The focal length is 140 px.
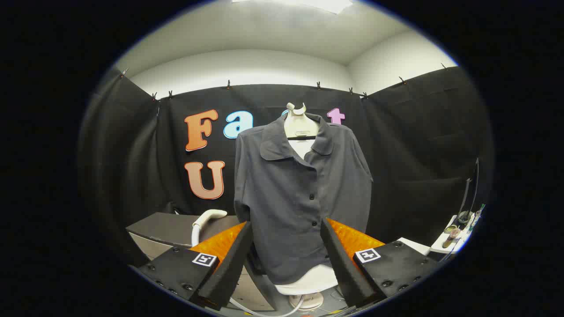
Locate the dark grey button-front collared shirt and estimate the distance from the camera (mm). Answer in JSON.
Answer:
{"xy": [299, 189], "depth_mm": 394}

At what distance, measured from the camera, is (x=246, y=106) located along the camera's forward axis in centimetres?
100.9

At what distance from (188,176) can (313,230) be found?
0.99 m

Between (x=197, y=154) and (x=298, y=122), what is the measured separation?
2.764 feet

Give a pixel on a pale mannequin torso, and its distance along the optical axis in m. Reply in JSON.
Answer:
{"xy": [301, 125], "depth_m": 0.444}

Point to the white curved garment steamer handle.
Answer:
[207,218]

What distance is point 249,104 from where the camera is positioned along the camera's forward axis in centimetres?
100.6

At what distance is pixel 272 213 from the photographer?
367 mm

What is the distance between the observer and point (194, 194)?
35.71 inches

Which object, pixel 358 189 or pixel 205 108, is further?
pixel 205 108

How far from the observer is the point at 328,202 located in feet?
1.32

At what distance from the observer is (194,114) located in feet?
2.87

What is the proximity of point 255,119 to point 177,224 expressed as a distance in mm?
948

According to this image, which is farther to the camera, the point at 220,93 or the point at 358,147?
the point at 220,93

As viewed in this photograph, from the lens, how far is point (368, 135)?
122.5 cm

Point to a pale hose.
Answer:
(281, 316)

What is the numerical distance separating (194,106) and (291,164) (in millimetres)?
1016

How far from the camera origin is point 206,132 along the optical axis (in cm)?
91.8

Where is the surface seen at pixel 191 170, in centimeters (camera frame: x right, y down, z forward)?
(-72.3, 9.0, 90.0)

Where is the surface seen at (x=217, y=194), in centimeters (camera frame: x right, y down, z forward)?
(-51.4, 29.9, 95.4)

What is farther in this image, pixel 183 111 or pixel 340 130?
pixel 183 111
